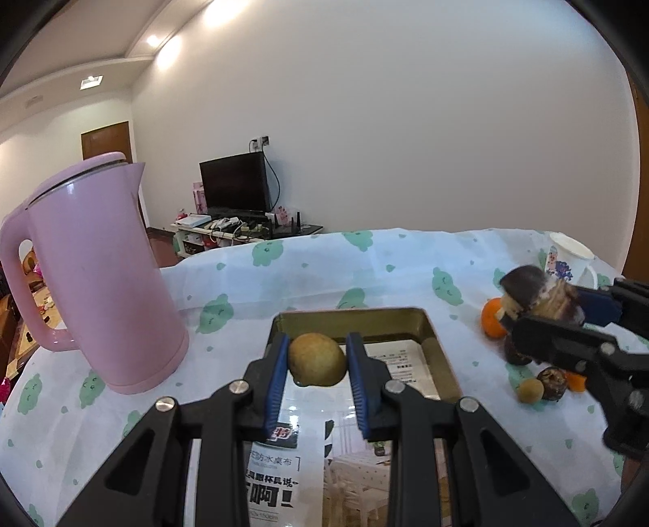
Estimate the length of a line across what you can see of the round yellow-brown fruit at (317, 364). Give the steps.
Physical span ≈ 2.5 cm
Endpoints: (317, 332), (317, 386)
Span in pixels = 386 - 332 = 54 px
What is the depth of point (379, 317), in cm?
23.9
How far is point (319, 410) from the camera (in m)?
0.186
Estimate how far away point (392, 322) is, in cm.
24.0
